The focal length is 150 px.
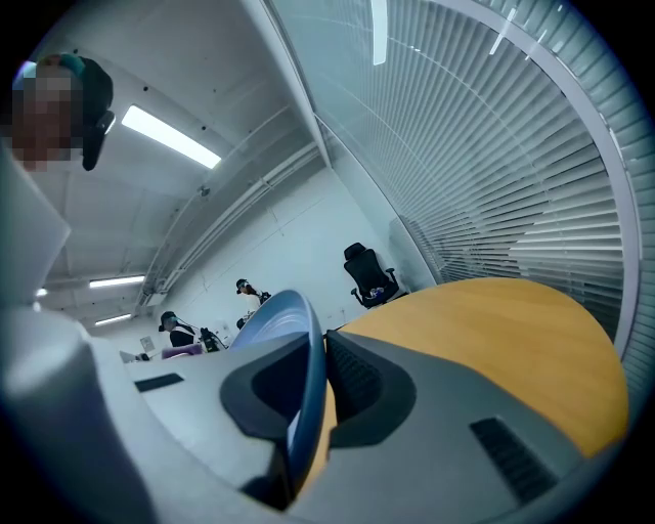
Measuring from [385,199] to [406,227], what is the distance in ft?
0.898

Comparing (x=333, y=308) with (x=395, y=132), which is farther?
(x=333, y=308)

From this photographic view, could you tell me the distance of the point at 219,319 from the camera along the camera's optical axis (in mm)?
3276

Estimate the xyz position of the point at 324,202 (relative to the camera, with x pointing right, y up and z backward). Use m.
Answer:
(0.001, 0.999, -2.643)

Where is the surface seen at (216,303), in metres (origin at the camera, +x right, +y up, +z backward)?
(-2.657, -1.099, -3.280)

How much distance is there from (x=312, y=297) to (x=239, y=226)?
215.3 cm

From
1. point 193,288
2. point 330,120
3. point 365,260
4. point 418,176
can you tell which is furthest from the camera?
point 193,288

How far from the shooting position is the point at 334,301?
2658 mm

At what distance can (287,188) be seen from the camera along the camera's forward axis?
282.8 cm

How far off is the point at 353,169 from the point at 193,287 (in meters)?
4.701

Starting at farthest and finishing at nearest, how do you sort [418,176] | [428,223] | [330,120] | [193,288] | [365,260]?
[193,288] → [365,260] → [330,120] → [428,223] → [418,176]

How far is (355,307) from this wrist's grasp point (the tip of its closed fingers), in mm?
2644

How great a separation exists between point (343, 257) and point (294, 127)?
237.9 cm

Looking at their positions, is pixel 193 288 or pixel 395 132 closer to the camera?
pixel 395 132

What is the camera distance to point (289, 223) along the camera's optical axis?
9.242ft

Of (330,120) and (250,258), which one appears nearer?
(330,120)

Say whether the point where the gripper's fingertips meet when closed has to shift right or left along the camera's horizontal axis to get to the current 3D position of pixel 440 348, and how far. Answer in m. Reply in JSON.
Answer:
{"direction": "right", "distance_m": 0.302}

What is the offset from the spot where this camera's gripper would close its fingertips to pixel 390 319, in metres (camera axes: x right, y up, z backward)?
(0.299, -0.220, -0.530)

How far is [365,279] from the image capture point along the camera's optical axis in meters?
2.348

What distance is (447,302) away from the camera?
467 millimetres

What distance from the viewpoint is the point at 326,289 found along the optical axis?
8.786 ft

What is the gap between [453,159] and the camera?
0.363 meters

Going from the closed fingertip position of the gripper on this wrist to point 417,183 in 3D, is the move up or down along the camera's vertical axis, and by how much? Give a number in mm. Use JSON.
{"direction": "up", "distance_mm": 419}

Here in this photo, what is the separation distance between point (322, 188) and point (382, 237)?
1.397 m

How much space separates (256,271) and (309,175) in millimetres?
2154

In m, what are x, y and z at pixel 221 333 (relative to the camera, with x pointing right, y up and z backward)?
(-2.463, -1.778, -3.095)

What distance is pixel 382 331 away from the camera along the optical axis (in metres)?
0.584
